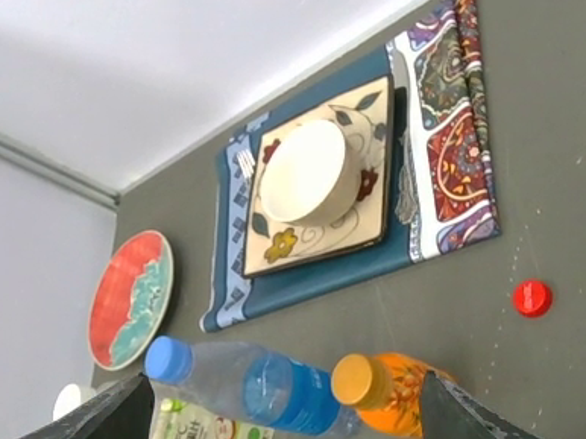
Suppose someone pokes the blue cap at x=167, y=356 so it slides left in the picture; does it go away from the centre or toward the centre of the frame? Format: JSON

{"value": "away from the centre"}

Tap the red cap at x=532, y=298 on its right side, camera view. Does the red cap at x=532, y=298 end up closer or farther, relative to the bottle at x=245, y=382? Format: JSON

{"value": "closer"}

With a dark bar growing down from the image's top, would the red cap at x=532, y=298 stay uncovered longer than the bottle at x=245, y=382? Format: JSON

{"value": "no"}

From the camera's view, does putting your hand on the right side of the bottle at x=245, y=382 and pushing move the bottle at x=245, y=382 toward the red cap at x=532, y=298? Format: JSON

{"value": "no"}

